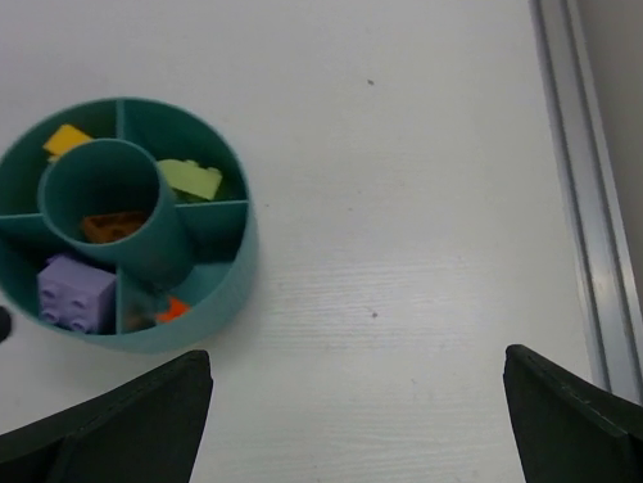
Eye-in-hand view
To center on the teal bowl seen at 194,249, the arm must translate left.
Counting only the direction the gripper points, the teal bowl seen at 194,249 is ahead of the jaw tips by 15.9 cm.
